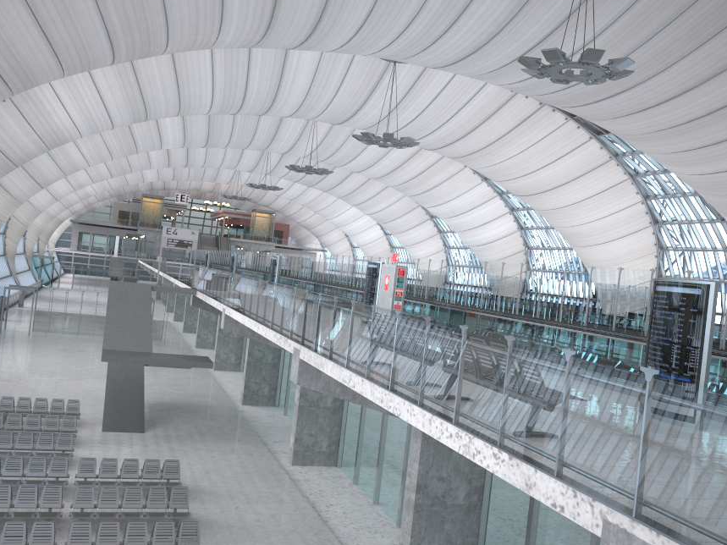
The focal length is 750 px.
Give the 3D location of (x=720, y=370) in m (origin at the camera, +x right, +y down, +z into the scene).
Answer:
(5.08, 1.39, 10.65)

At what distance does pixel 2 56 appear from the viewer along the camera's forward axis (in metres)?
26.2

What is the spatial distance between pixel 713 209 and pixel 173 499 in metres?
41.5

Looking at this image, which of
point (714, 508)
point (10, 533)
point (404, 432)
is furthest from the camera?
point (404, 432)

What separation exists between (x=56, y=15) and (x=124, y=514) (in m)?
17.4

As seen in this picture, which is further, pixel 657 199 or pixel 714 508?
pixel 657 199

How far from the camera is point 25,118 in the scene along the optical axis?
138ft

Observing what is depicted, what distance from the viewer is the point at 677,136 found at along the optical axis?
125 ft

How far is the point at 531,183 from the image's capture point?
55.2m

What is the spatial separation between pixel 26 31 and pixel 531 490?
997 inches

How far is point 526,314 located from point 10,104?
3351 cm

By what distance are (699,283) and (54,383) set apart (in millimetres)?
30720

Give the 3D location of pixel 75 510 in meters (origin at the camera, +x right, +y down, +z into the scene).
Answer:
(-6.96, 5.76, 18.19)

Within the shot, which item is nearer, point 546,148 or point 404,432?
point 404,432

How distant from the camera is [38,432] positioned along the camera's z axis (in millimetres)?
25160

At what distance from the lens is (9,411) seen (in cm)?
2632

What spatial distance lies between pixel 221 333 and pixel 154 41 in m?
19.0

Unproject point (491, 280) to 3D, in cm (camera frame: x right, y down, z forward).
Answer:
(349, 22, 2047)

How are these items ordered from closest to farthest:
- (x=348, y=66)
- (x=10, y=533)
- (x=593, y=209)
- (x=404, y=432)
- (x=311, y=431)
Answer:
(x=10, y=533), (x=404, y=432), (x=311, y=431), (x=348, y=66), (x=593, y=209)

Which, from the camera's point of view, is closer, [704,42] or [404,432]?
[404,432]

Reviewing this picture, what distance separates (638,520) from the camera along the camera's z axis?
16.9 feet

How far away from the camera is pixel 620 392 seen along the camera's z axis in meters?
5.49

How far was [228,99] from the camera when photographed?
1860 inches
